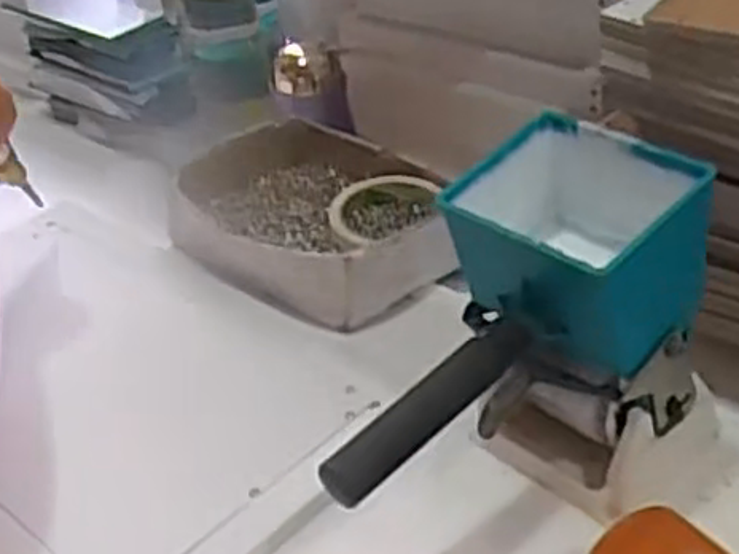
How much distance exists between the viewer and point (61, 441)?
65.5cm

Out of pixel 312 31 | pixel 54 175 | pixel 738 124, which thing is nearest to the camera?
pixel 738 124

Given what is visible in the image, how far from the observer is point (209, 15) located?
92.1 cm

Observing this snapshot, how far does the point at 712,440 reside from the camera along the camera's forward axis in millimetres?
612

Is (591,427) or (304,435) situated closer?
(591,427)

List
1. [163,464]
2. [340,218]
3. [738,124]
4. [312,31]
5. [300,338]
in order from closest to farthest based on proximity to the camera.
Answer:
1. [738,124]
2. [163,464]
3. [300,338]
4. [340,218]
5. [312,31]

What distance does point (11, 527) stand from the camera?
0.599 m

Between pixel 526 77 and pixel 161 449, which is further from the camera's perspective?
pixel 526 77

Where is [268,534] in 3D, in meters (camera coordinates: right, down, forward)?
(-0.057, 0.144, 0.586)

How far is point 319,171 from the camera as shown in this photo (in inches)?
36.11

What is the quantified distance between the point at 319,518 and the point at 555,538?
0.131 m

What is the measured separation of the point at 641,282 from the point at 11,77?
87.6 cm

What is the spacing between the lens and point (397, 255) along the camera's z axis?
0.758 metres

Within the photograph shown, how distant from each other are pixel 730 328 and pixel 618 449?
0.151 m

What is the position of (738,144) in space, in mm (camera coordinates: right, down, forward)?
(195, -70, 554)

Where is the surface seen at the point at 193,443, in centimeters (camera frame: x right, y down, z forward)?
(-10.8, 10.2, 64.3)

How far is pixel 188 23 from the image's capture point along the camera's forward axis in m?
0.931

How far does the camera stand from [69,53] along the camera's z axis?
3.479 feet

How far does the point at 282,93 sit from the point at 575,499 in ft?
1.595

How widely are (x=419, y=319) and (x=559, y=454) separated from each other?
0.556ft

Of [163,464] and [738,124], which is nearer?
[738,124]

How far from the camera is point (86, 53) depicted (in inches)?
40.88

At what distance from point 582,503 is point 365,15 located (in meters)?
0.451
